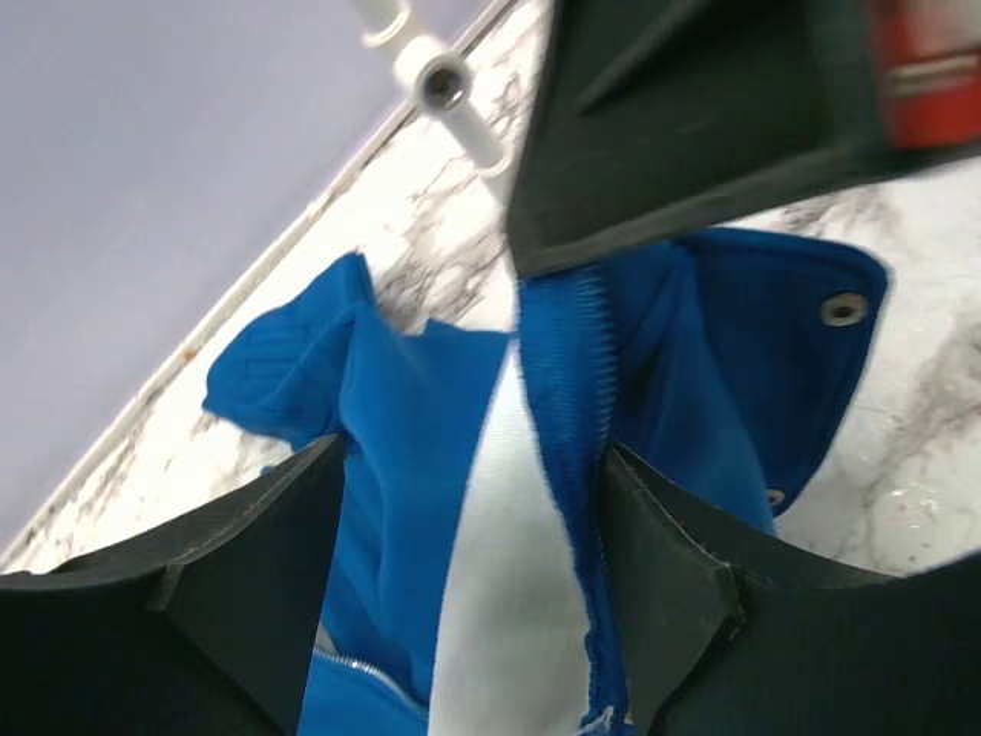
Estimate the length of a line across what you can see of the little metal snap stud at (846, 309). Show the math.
Real span ≈ 1.4 cm
Opposite edges: (820, 309), (866, 309)
Span in the image = 866 − 820 = 46 px
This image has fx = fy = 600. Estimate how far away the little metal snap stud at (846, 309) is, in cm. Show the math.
Distance = focal length × real span / span in the image = 600 × 1.4 / 46 = 18.3 cm
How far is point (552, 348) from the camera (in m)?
0.121
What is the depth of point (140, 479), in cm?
57.7
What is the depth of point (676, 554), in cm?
8.3
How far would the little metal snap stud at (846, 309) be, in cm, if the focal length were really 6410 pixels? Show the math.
Distance = focal length × real span / span in the image = 6410 × 1.4 / 46 = 195.1 cm
